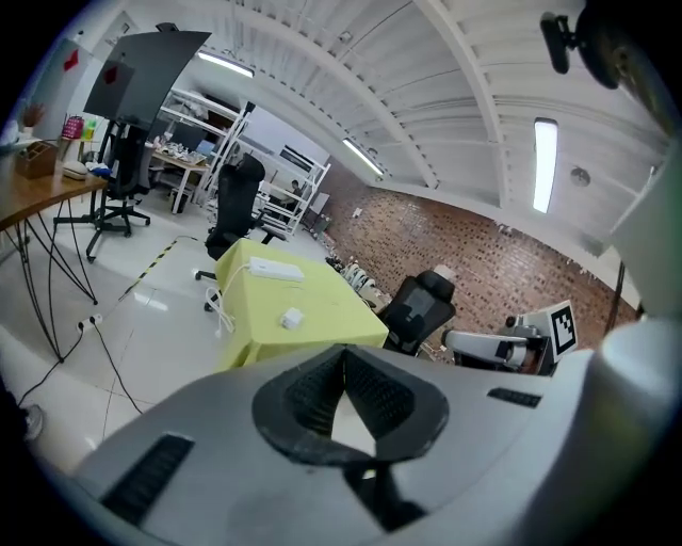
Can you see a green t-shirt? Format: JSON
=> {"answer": false}
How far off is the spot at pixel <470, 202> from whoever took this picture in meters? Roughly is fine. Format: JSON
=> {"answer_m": 2.2}
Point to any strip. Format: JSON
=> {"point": [275, 269]}
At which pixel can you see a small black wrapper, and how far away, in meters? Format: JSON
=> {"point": null, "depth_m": null}
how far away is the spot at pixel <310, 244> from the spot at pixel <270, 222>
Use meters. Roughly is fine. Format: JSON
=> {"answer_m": 1.3}
